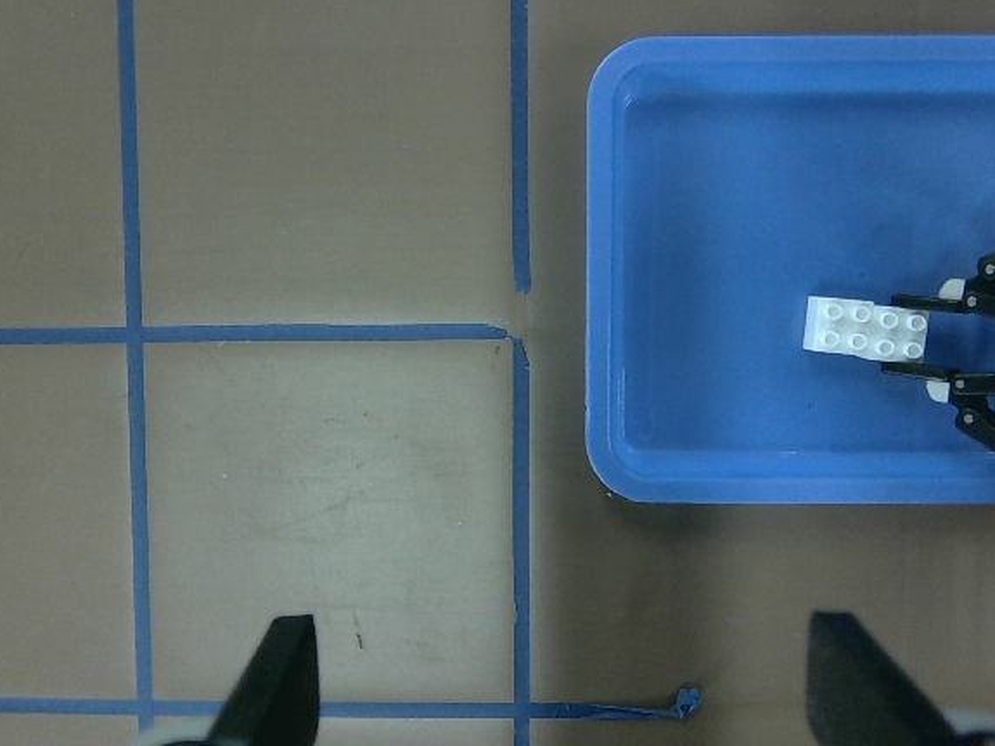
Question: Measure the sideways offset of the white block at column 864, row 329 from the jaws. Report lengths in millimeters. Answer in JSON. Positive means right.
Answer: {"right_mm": 194}

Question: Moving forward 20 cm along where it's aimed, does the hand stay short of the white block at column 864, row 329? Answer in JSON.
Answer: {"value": true}

